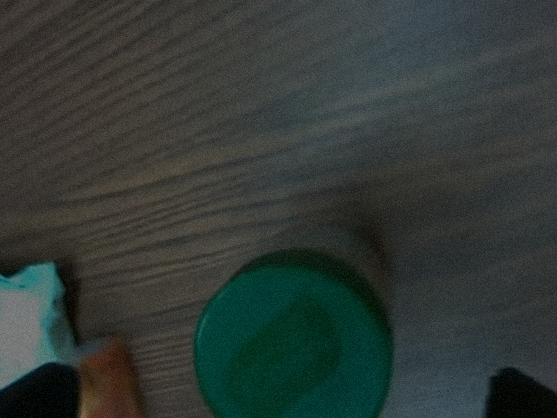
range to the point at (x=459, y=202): 22.1 cm
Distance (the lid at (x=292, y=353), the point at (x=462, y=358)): 12.8 cm
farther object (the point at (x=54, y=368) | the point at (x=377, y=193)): The point at (x=377, y=193)
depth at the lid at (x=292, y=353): 13.5 cm
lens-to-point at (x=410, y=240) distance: 22.8 cm
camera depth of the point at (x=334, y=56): 22.6 cm
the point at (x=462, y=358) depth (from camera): 22.9 cm
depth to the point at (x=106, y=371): 24.6 cm
